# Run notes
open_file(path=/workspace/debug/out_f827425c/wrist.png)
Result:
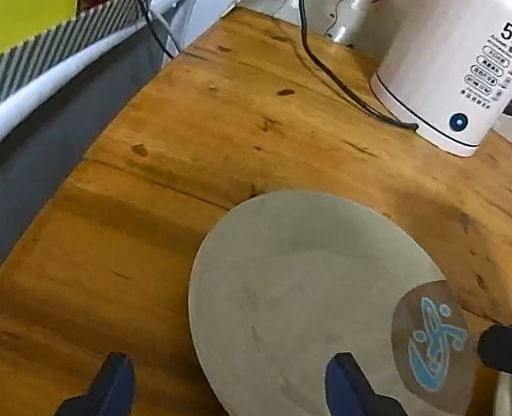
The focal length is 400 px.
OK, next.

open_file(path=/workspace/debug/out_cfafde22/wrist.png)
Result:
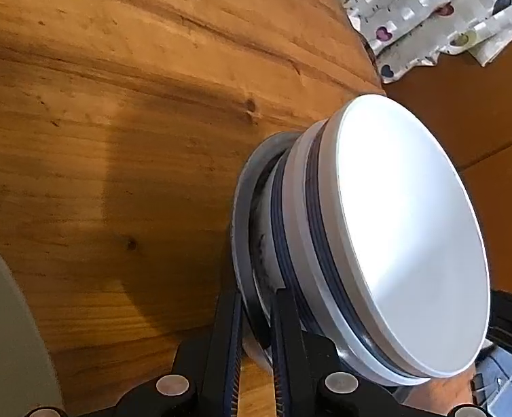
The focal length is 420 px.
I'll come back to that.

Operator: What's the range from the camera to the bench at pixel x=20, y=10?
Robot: 0.172 metres
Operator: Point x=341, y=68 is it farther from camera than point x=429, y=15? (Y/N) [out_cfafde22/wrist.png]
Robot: N
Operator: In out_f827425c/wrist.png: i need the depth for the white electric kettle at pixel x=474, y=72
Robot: 0.323 metres
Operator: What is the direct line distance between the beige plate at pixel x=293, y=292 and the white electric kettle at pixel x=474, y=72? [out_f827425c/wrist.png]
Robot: 0.297 metres
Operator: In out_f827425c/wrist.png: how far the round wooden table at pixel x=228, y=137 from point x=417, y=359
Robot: 0.179 metres
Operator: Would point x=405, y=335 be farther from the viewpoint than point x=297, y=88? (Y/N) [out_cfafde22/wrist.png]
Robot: N
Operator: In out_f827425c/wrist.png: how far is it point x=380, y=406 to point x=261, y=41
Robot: 0.405 metres
